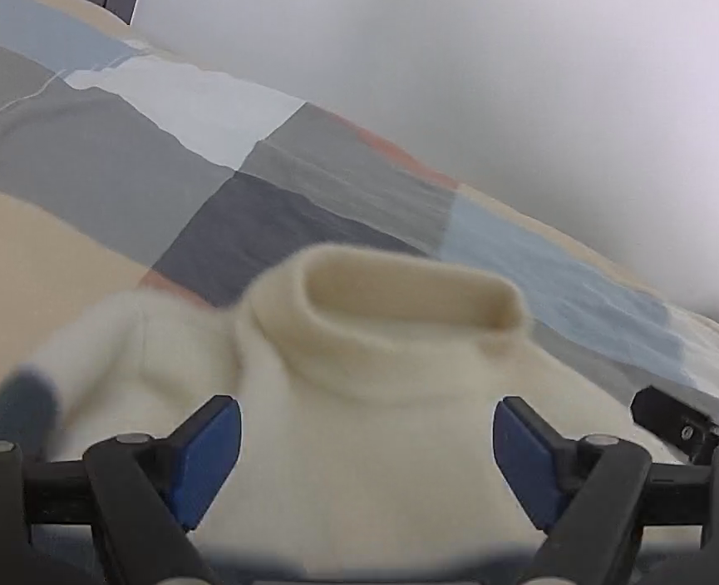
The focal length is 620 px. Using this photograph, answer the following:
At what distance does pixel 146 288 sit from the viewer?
353 millimetres

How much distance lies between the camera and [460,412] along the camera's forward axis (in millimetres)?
342

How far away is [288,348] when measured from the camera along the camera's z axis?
12.46 inches

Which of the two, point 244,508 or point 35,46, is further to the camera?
point 35,46

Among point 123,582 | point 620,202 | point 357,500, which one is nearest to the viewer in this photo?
point 123,582

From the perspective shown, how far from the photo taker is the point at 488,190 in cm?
106.6

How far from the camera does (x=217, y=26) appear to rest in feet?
3.279

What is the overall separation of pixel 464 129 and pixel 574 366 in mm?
640

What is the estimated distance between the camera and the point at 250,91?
0.591 meters

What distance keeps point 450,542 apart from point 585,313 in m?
0.324

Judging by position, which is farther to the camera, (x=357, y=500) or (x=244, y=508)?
(x=357, y=500)

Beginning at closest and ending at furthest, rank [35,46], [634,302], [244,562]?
[244,562]
[35,46]
[634,302]

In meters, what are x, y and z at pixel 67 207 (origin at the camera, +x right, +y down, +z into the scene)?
(-0.189, -0.053, 0.371)

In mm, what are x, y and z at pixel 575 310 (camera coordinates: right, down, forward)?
(193, 17, 536)

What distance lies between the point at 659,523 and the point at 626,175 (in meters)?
1.027

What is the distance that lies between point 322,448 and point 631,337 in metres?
0.364

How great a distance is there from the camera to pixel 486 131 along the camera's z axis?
1.012 meters

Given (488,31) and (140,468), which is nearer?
(140,468)

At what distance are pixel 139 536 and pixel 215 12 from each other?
107.2 cm

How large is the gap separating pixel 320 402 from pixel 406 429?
0.048m

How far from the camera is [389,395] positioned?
1.086ft

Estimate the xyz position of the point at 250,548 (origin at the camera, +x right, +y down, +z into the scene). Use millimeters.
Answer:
(-44, 103, 234)

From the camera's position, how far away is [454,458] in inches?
12.47
